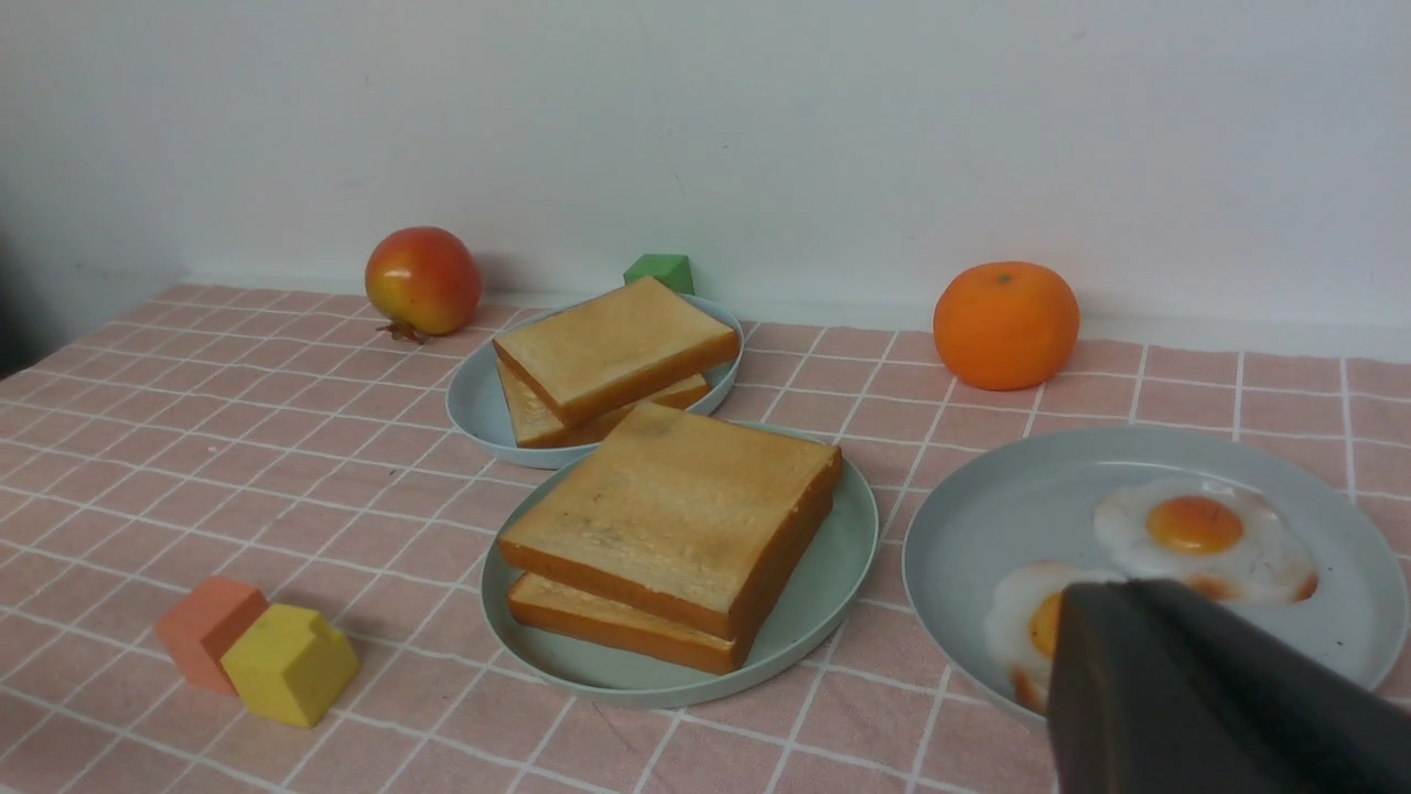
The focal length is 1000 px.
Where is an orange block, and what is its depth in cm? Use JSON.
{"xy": [213, 615], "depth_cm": 44.7}
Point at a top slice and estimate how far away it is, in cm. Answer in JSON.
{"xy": [634, 340], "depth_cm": 59.5}
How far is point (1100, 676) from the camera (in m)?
0.091
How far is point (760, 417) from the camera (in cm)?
57.1
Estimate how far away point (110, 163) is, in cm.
88.8
